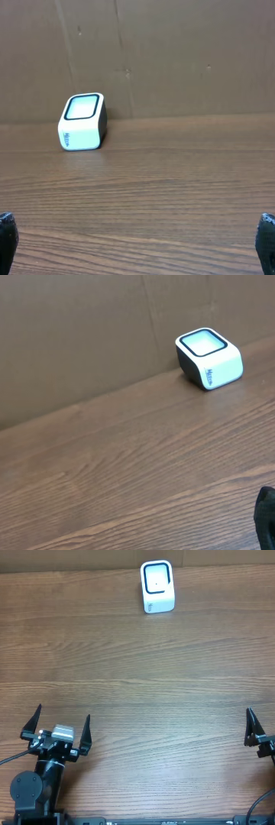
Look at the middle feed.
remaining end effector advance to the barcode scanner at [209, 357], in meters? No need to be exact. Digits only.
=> 0.40
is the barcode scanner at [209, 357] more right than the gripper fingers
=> yes
